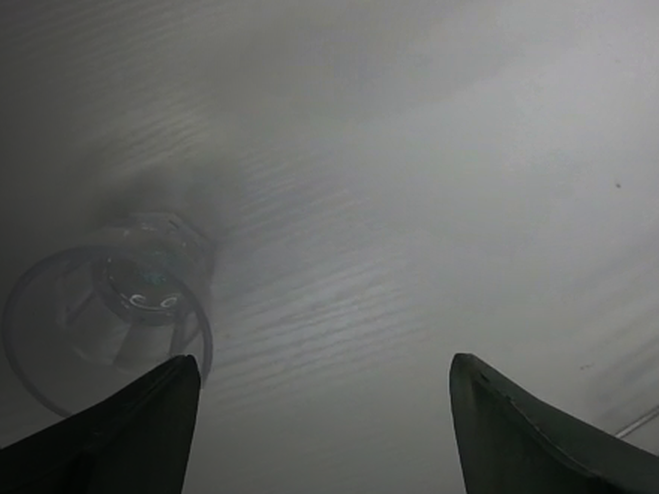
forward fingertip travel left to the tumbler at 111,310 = 77 mm
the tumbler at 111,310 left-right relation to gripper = left
